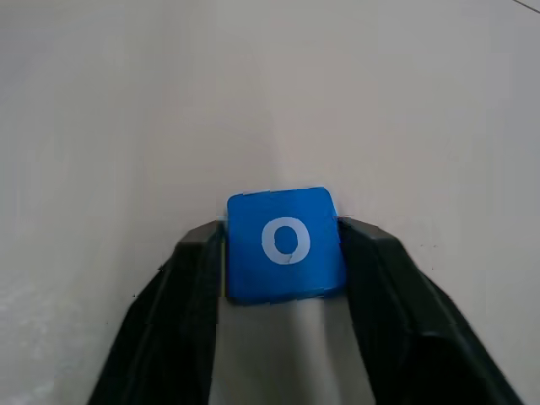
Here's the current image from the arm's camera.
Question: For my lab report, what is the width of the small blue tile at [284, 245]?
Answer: 32 mm

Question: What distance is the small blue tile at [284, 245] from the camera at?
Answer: 94 mm

